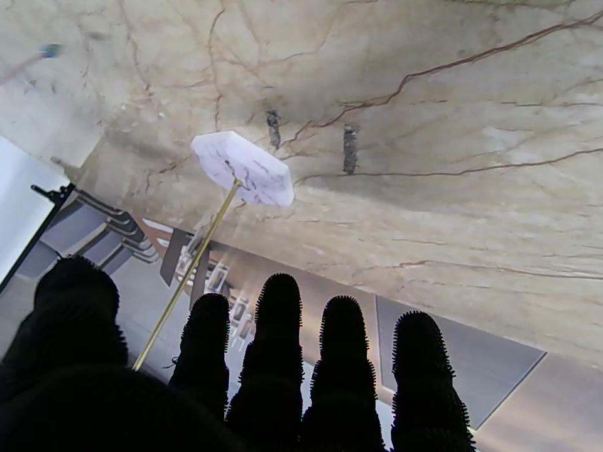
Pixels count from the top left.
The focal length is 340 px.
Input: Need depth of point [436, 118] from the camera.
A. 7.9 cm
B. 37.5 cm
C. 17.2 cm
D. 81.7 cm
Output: C
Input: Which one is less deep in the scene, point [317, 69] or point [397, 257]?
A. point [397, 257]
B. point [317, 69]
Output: B
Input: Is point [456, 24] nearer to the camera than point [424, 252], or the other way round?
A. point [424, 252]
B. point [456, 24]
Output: B
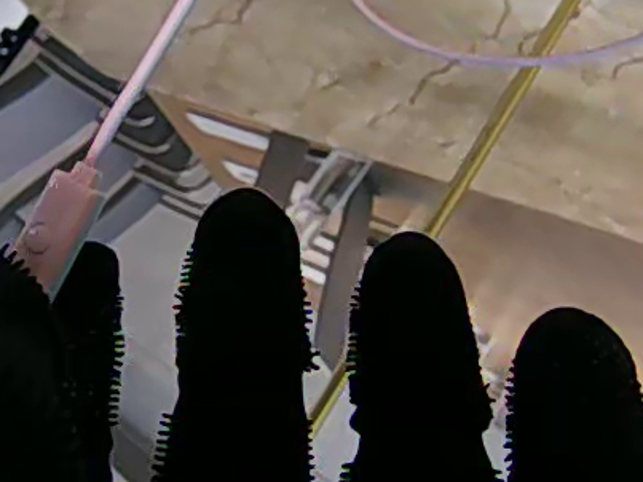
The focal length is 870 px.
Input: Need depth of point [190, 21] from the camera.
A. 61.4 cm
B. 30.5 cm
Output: A
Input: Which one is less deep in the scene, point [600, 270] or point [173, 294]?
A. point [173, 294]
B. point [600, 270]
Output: B
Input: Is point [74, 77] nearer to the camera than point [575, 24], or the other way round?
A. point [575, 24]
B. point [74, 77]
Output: A
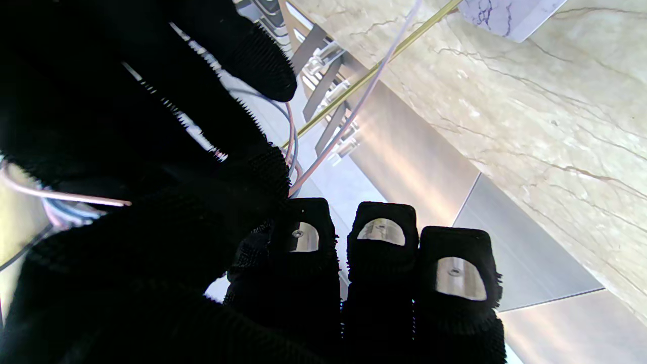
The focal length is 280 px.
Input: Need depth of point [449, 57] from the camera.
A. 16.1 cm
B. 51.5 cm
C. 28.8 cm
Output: C
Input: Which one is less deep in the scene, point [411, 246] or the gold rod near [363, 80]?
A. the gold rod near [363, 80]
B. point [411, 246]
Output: B
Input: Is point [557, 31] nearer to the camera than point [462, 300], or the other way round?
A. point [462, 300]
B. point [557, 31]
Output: A
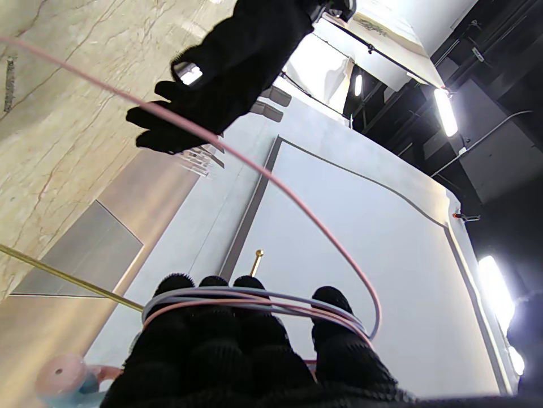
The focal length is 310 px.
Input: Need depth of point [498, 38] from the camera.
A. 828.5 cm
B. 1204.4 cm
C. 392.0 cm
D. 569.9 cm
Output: C
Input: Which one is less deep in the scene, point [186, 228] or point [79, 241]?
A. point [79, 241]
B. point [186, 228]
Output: A
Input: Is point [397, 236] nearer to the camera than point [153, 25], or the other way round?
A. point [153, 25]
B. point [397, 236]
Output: A
